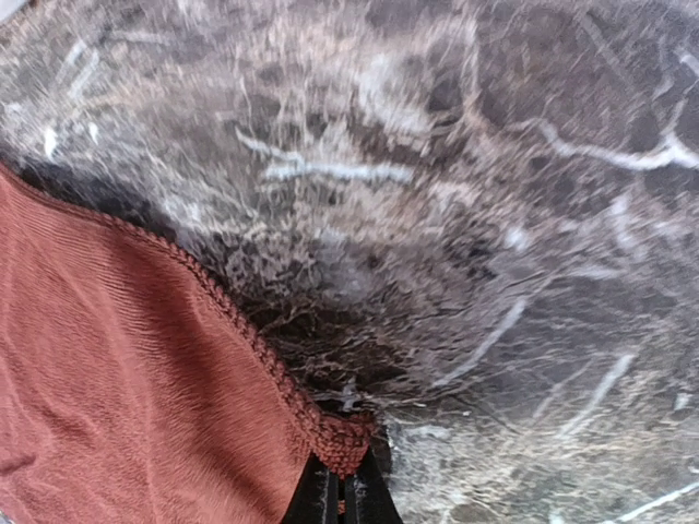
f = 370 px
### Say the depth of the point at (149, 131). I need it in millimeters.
approx. 124 mm

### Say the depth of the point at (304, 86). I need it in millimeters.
approx. 115 mm

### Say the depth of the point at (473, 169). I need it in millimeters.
approx. 111 mm

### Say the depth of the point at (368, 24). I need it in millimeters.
approx. 111 mm

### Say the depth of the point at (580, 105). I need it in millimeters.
approx. 103 mm

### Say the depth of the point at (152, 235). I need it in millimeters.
approx. 123 mm

